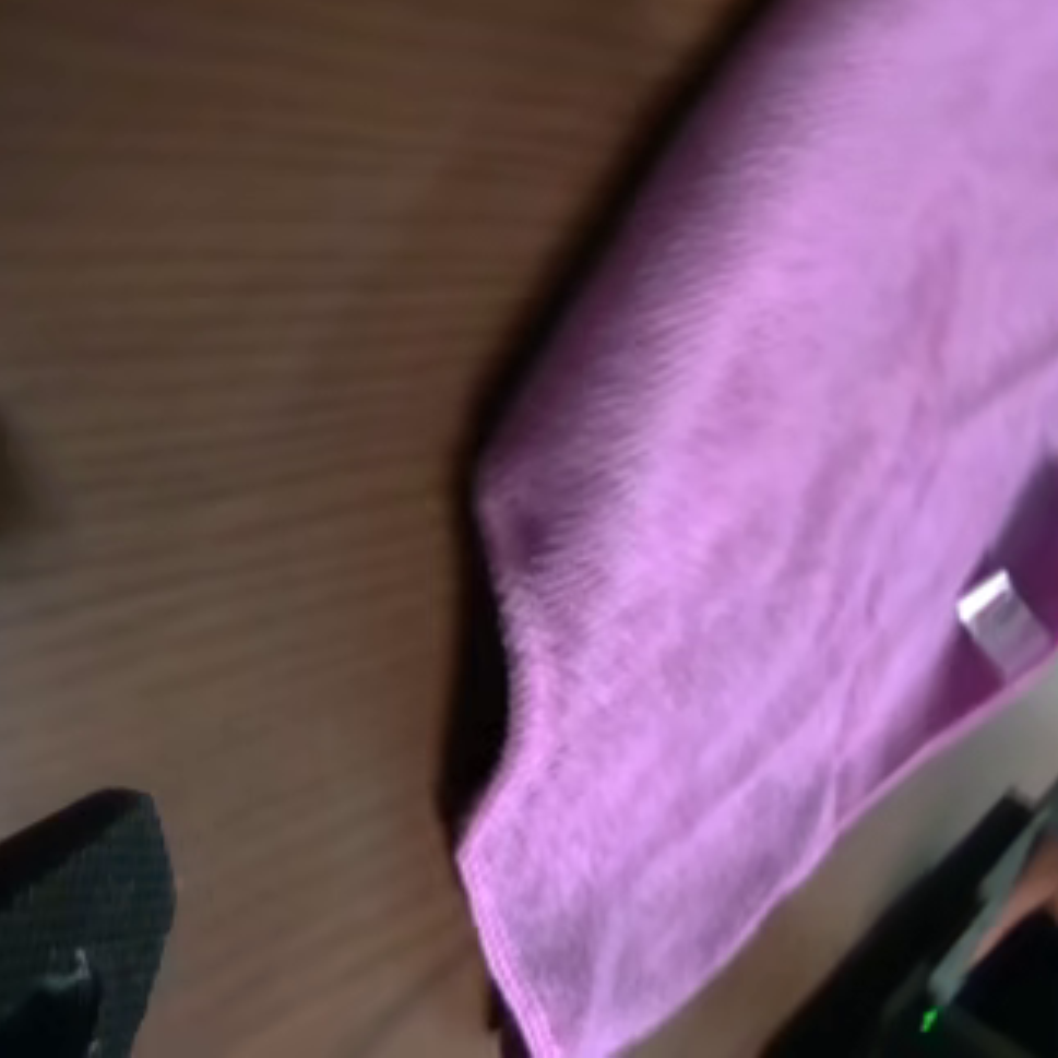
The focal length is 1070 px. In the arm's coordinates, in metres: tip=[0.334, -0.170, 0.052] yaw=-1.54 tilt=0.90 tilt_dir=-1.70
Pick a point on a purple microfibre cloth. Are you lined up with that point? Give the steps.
Purple microfibre cloth: pixel (777, 453)
Where the gripper would land, going straight down: (219, 558)
Offset right in the picture ≈ 0.118 m
Offset up in the picture ≈ -0.040 m (measured in the arm's xy plane; from this camera angle, the point appears above the landing spot)
Picture right, in the arm's axes = (cos(yaw), sin(yaw)) = (cos(-1.54), sin(-1.54)) = (0.031, -1.000)
Picture up, in the arm's axes = (-sin(yaw), cos(yaw)) = (1.000, 0.031)
Move = offset right × picture right + offset up × picture up = 0.118 × (0.031, -1.000) + (-0.040) × (1.000, 0.031) = (-0.036, -0.119) m
Target = tip + move = (0.334, -0.170) + (-0.036, -0.119) = (0.298, -0.289) m
Distance to move = √((-0.036)² + (-0.119)²) = 0.124 m
Lined up (within 0.02 m)? 0.124 ≥ 0.02, so no
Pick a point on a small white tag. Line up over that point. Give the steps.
Small white tag: pixel (1010, 633)
Where the gripper would land, going straight down: (219, 558)
Offset right in the picture ≈ 0.250 m
Offset up in the picture ≈ -0.169 m
Picture right, in the arm's axes = (cos(yaw), sin(yaw)) = (cos(-1.54), sin(-1.54)) = (0.031, -1.000)
Picture up, in the arm's axes = (-sin(yaw), cos(yaw)) = (1.000, 0.031)
Move = offset right × picture right + offset up × picture up = 0.250 × (0.031, -1.000) + (-0.169) × (1.000, 0.031) = (-0.161, -0.255) m
Target = tip + move = (0.334, -0.170) + (-0.161, -0.255) = (0.173, -0.425) m
Distance to move = √((-0.161)² + (-0.255)²) = 0.302 m
Already lined up (within 0.02 m)? 0.302 ≥ 0.02, so no
